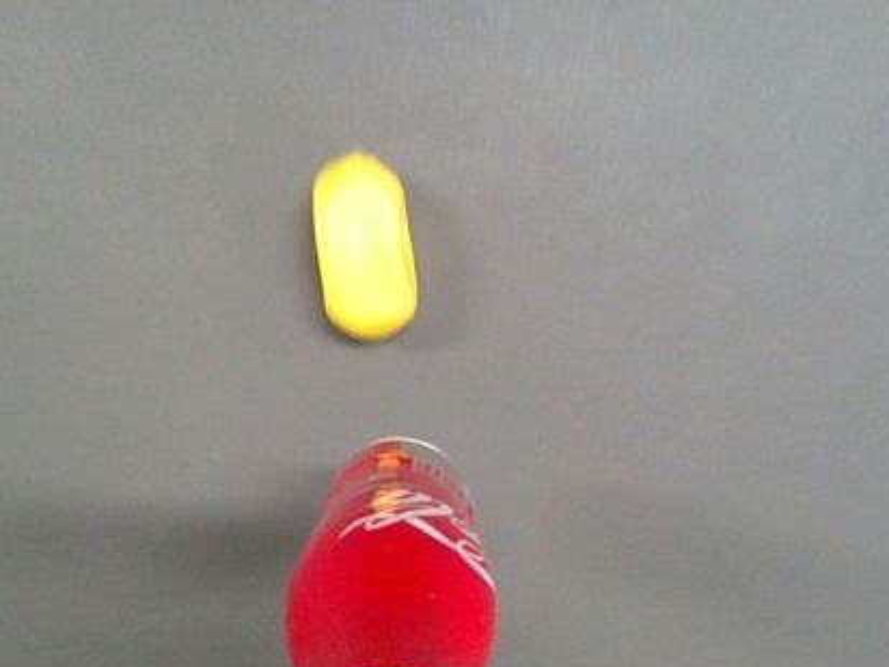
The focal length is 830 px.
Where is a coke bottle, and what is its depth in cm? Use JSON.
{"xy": [393, 594], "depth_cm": 17.0}
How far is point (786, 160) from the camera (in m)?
0.41
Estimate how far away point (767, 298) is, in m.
0.42
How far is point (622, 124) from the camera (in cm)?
40.3
